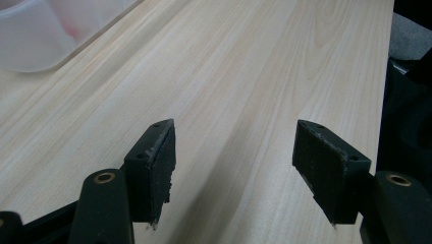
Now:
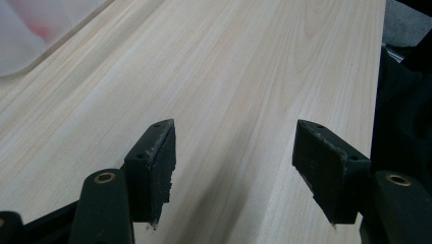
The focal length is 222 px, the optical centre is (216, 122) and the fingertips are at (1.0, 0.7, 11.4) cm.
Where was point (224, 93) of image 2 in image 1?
[239, 96]
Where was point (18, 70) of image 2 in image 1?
[50, 67]
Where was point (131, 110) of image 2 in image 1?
[152, 108]
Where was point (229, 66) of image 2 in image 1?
[244, 71]
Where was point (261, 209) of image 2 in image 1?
[273, 207]
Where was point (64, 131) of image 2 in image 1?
[90, 125]
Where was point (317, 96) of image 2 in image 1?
[326, 102]
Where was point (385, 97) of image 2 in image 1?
[391, 108]
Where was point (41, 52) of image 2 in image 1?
[71, 51]
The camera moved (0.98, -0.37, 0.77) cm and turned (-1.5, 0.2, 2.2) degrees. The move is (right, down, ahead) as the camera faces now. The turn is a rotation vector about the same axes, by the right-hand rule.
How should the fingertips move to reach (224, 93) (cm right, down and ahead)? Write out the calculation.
In image 1: (239, 96)
Lens distortion: small
Without the rotation = (239, 96) rotated by (1.5, -0.2, -2.2) degrees = (237, 89)
Parallax in x = 237 − 224 = 13 px
Pixels from centre = 237 − 216 = 21 px
Depth = (focal length × move right − pixels from centre × move ahead) ÷ parallax = (222 × 0.98 − 21 × 0.77) ÷ 13 = (217.56 − 16.17) ÷ 13 = 201.39 ÷ 13 = 15.5 cm
Right of the camera = (x − centre x) × depth ÷ focal length = (224 − 216) × 15.5 ÷ 222 = 0.6 cm
Down from the camera = (y − centre y) × depth ÷ focal length = (93 − 122) × 15.5 ÷ 222 = -2.0 cm
Offset = (right, down, depth) − fingertips = (0.6, -2.0, 15.5) − (1.0, 0.7, 11.4) = (-0.4, -2.7, 4.1) cm
Between the fingers? no
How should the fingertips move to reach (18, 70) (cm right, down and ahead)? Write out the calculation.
In image 1: (50, 67)
Lens distortion: small
Without the rotation = (50, 67) rotated by (1.5, -0.2, -2.2) degrees = (46, 67)
Parallax in x = 46 − 18 = 28 px
Pixels from centre = 46 − 216 = -170 px
Depth = (focal length × move right − pixels from centre × move ahead) ÷ parallax = (222 × 0.98 − (-170) × 0.77) ÷ 28 = (217.56 − (-130.9)) ÷ 28 = 348.46 ÷ 28 = 12.4 cm
Right of the camera = (x − centre x) × depth ÷ focal length = (18 − 216) × 12.4 ÷ 222 = -11.1 cm
Down from the camera = (y − centre y) × depth ÷ focal length = (70 − 122) × 12.4 ÷ 222 = -2.9 cm
Offset = (right, down, depth) − fingertips = (-11.1, -2.9, 12.4) − (1.0, 0.7, 11.4) = (-12.1, -3.6, 1.0) cm
Between the fingers? no
